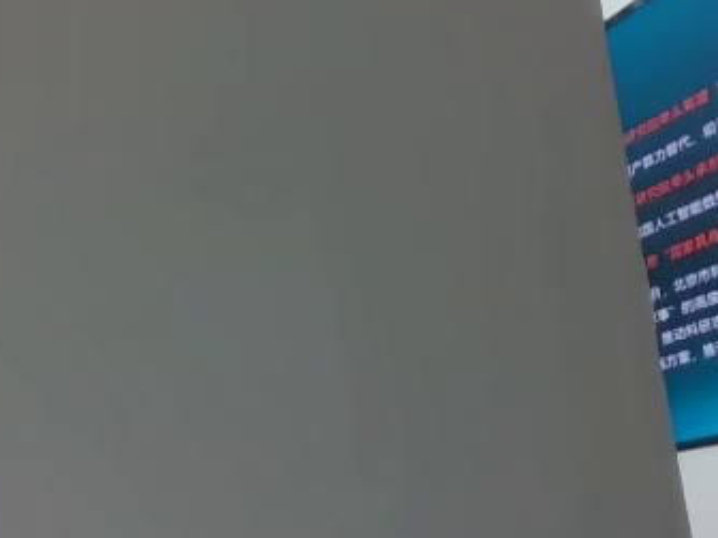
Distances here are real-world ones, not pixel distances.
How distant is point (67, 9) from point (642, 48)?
254.04 inches

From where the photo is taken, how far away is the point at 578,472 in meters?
0.594

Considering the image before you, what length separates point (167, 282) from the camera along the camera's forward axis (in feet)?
1.674

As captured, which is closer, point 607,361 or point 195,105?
point 195,105

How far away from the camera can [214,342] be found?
51.5 centimetres

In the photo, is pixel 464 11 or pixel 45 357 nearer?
pixel 45 357

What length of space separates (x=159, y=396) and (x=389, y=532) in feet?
0.377

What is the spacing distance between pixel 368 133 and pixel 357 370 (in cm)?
10.8

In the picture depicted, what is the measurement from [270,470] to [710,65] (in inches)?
243.42

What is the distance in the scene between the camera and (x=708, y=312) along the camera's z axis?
654.5 cm

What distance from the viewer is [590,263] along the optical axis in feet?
2.054

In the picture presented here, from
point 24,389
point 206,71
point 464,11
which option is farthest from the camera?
point 464,11

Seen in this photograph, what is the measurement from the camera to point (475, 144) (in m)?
0.607

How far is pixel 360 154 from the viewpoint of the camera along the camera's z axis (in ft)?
1.874

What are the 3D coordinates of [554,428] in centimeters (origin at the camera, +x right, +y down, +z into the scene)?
(8.9, 7.3, 59.3)

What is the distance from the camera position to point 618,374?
620mm

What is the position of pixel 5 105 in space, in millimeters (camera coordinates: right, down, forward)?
(-135, -63, 492)

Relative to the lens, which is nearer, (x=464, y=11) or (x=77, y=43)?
(x=77, y=43)

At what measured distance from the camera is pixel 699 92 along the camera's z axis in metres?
6.423

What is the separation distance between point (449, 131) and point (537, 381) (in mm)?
122

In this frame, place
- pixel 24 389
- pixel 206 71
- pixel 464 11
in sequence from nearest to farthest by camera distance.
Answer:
pixel 24 389
pixel 206 71
pixel 464 11

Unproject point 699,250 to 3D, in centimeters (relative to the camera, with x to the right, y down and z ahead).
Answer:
(170.6, -9.2, 655.2)

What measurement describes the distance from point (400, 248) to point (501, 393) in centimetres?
8.0
